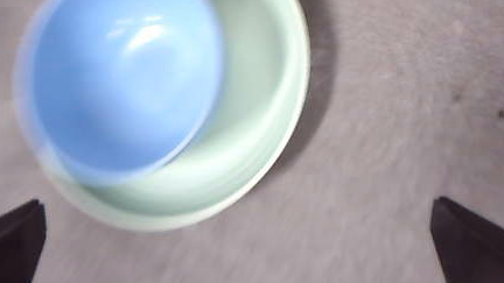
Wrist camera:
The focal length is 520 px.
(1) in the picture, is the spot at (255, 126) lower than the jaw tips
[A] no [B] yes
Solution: A
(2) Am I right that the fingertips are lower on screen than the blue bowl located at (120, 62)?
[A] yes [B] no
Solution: A
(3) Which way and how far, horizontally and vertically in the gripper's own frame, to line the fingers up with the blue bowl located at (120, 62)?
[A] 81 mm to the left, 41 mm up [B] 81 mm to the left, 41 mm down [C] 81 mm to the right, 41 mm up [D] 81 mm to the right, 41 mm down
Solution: B
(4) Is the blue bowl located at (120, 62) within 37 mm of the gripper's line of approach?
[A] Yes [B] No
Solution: B
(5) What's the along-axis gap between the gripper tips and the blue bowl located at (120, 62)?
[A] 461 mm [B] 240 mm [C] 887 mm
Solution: B
